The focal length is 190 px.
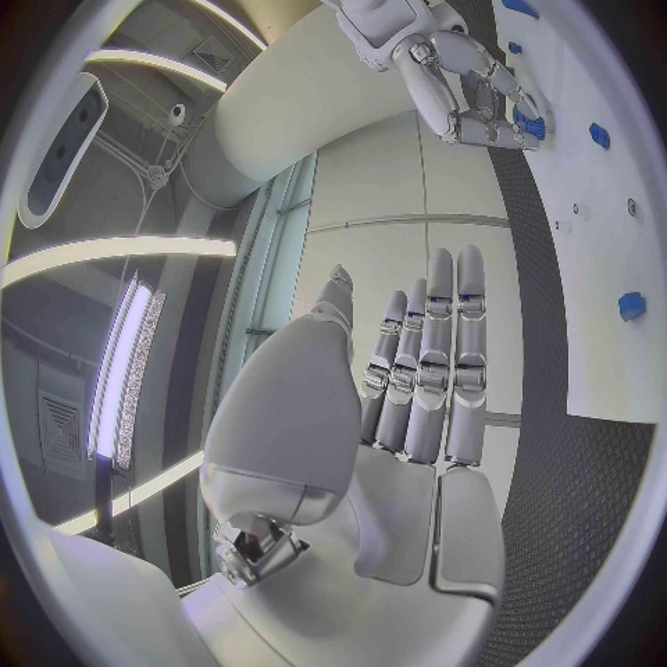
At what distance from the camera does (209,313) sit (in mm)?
1441

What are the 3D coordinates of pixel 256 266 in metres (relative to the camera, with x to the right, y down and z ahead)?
(-0.733, -0.491, 1.594)

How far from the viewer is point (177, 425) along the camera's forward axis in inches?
49.73

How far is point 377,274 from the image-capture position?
2.911 ft

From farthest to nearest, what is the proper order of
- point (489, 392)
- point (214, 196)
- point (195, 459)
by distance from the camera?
point (214, 196) → point (195, 459) → point (489, 392)

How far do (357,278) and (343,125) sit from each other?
2.545 ft

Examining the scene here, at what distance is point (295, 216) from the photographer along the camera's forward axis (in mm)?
1594

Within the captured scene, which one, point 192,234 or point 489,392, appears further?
point 192,234

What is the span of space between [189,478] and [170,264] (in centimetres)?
151.8

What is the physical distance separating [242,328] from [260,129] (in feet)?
4.148

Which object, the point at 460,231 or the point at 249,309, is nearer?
the point at 460,231

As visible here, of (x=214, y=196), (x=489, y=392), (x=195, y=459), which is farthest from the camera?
(x=214, y=196)

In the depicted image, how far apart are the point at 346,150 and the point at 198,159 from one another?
1126 millimetres

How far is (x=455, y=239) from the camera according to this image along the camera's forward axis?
0.755 metres

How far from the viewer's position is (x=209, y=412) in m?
1.327

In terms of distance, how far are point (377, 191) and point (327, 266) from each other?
45.0cm

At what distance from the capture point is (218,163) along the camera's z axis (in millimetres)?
1012

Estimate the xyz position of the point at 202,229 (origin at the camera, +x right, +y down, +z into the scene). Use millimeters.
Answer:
(-1213, -745, 1353)

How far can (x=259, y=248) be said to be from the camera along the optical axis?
1.583 metres

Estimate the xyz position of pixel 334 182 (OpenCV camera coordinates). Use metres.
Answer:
(-0.019, -0.778, 1.079)

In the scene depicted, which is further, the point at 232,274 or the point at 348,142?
the point at 232,274

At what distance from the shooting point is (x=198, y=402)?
4.399 feet

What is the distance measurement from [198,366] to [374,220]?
1.667m
